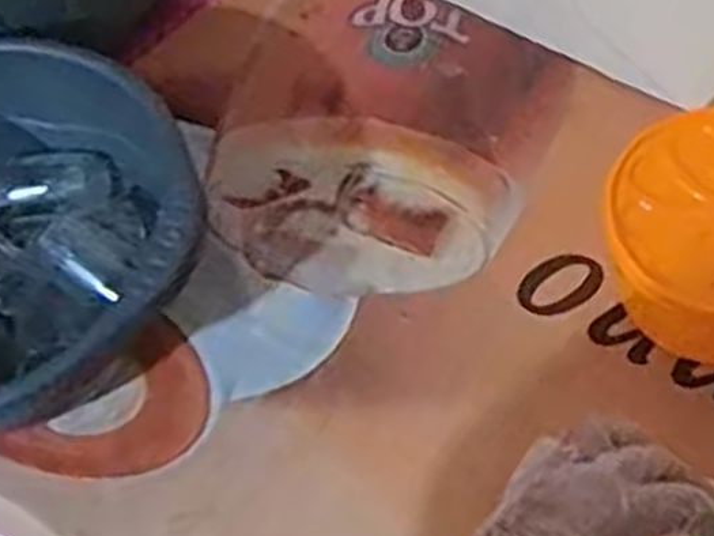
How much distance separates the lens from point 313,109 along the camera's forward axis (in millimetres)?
1071

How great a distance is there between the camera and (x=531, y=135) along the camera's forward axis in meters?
1.021

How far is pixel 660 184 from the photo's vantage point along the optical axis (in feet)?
2.794

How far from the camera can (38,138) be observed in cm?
101.8

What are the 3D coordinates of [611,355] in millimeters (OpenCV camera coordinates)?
(214, 74, 895)

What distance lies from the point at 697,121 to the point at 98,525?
56.7cm

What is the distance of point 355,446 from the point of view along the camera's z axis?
887 mm

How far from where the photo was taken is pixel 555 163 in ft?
3.258

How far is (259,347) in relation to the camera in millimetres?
938

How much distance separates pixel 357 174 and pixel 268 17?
22.3cm

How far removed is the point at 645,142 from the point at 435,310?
0.228m

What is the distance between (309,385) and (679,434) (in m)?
0.306

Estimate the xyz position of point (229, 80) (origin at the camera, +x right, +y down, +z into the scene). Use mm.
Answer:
(-122, -186, 1104)

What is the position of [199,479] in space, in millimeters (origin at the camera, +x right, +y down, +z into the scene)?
(-119, 165, 884)

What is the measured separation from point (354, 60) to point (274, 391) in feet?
1.187

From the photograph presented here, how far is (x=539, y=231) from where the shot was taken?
0.958m

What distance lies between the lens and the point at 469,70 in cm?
107.4

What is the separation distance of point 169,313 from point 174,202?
0.154 metres
